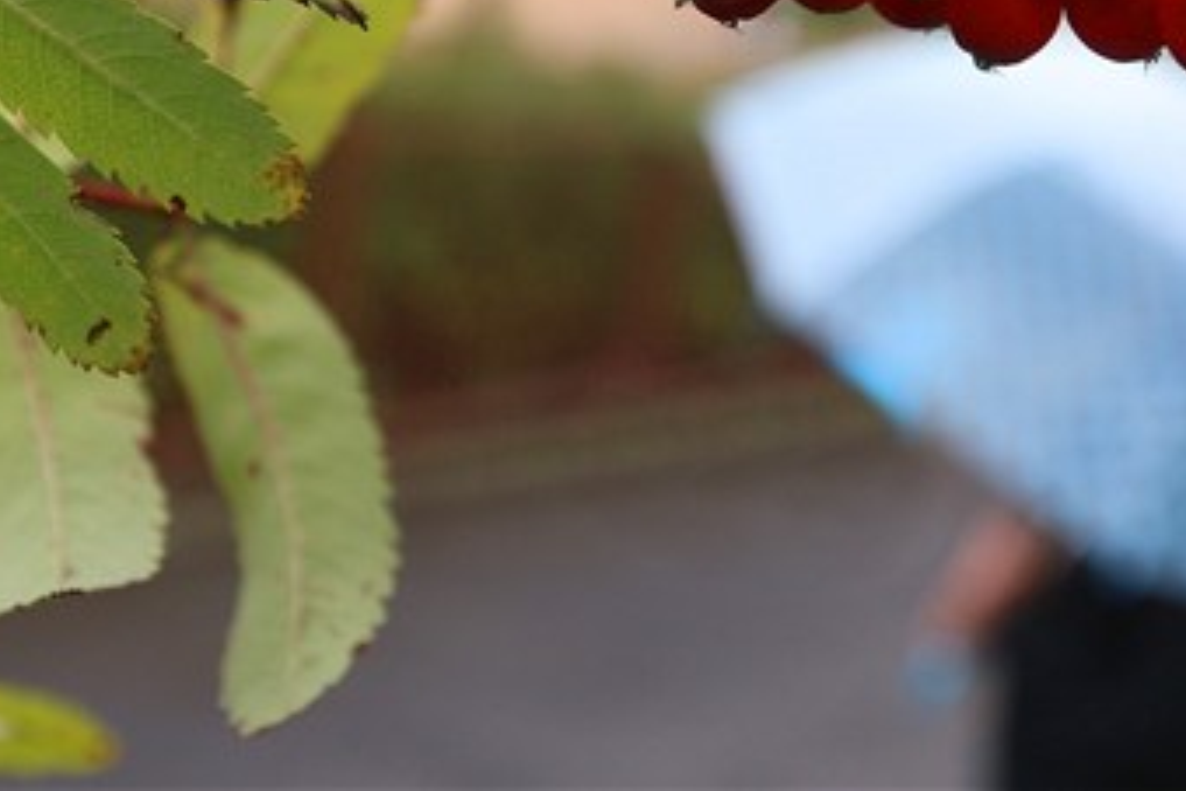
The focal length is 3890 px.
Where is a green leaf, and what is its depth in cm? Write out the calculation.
Position in the image: (281, 474)
Edges: (236, 246), (323, 691)
Size in pixels = sqrt((323 - 236)**2 + (691 - 246)**2) = 453 px
True size ~ 3.9 cm
Depth = focal length * true size / size in pixels = 3890 * 3.9 / 453 = 33.5 cm
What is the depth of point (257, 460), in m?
0.338
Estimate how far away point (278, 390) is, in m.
0.343
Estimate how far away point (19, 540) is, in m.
0.312
